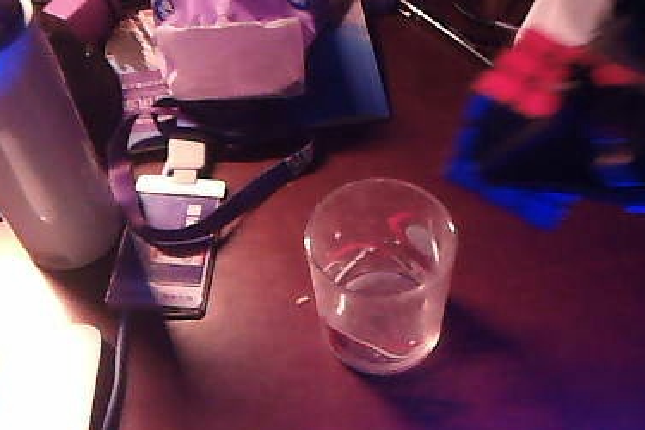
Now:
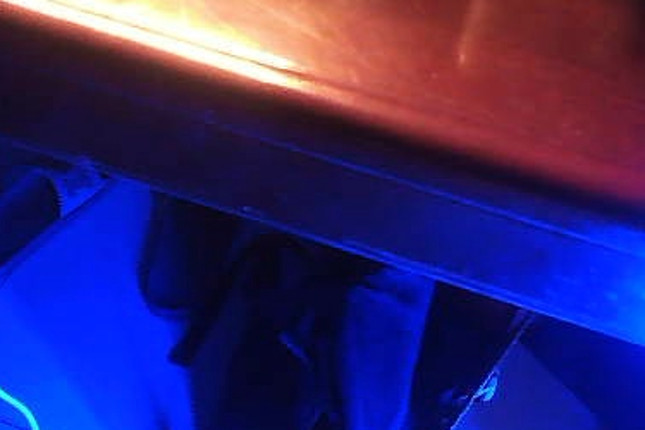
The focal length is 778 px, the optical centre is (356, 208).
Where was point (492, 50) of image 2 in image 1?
out of view
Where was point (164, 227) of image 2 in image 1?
hidden
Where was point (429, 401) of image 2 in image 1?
out of view
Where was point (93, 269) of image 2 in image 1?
out of view
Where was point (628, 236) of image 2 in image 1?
out of view
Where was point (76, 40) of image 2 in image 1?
out of view
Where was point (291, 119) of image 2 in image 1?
out of view
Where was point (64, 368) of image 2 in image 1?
out of view
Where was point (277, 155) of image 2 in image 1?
out of view
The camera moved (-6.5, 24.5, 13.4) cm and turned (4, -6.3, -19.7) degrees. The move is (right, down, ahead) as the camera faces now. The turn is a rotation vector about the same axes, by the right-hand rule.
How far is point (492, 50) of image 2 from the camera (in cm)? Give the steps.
Match in image 1: out of view, so can't triangulate
Depth by eye ≈ 26.3 cm
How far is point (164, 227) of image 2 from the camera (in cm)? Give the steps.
Match in image 1: hidden, so can't triangulate
Depth by eye ≈ 112.9 cm
